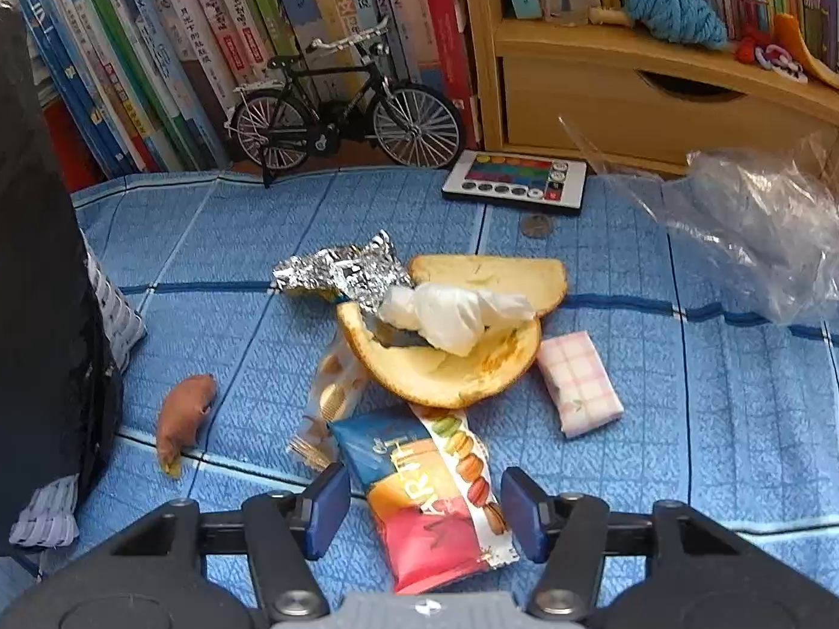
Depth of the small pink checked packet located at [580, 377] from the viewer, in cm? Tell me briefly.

Roughly 18.0 centimeters.

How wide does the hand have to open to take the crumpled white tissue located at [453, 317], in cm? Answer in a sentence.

I'd say 2.9 centimeters.

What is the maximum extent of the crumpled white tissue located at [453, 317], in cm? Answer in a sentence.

I make the crumpled white tissue located at [453, 317] about 6.2 centimeters.

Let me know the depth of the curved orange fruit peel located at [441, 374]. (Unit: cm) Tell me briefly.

Looks like 18.5 centimeters.

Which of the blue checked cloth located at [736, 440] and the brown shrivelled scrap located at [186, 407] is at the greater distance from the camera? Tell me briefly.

Farther: the brown shrivelled scrap

